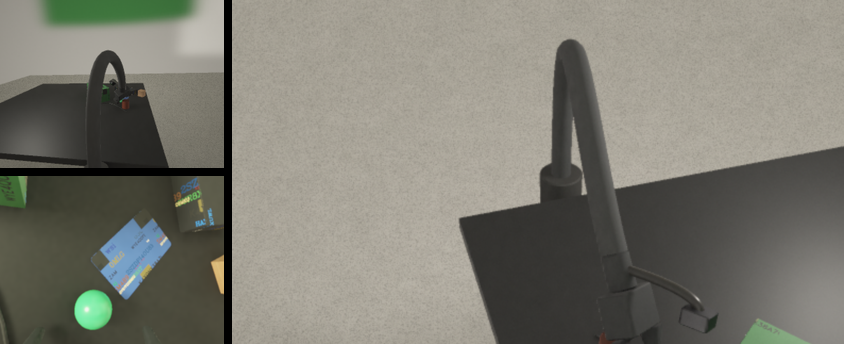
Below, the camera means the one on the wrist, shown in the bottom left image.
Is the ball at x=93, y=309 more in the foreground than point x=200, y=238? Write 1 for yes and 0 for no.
1
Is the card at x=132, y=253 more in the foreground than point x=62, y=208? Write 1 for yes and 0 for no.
0
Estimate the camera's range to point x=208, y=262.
Depth: 21 centimetres.
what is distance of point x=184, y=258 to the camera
That's 19 centimetres.
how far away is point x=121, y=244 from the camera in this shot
Depth: 16 centimetres.
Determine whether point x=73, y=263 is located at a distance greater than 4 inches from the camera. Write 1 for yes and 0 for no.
1
